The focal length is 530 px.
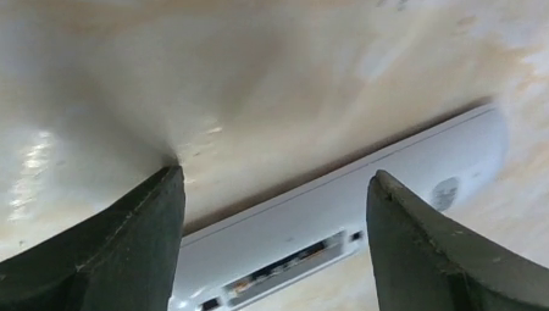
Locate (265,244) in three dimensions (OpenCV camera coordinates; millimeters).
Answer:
(-3, 29, 174)

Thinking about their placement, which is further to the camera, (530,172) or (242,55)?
(530,172)

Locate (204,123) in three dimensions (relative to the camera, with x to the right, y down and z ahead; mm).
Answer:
(-19, -9, 139)

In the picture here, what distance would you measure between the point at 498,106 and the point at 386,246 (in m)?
0.114

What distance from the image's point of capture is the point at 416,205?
11.5cm

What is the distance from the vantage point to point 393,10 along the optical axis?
5.36 inches

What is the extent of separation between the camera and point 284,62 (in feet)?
0.439

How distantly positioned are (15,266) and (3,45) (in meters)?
0.042

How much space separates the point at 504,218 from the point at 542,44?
0.183 metres

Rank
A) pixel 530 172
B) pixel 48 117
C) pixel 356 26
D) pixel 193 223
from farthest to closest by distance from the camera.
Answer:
1. pixel 530 172
2. pixel 193 223
3. pixel 356 26
4. pixel 48 117

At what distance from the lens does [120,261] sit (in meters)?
0.090

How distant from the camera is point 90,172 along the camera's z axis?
135 millimetres

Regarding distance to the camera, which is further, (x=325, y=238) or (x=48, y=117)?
(x=325, y=238)

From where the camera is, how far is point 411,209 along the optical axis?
11.2 cm

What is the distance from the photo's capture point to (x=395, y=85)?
165mm

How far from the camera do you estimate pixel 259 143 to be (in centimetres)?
15.7

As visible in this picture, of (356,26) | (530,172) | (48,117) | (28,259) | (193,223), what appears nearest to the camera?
(28,259)

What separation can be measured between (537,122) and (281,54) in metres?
0.161

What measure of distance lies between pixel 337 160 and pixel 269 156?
31mm

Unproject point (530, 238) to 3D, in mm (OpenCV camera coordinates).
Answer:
(199, 64, 416)

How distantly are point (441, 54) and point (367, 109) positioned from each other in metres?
0.028

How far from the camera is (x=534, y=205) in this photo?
348mm

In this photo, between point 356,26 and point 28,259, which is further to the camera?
point 356,26
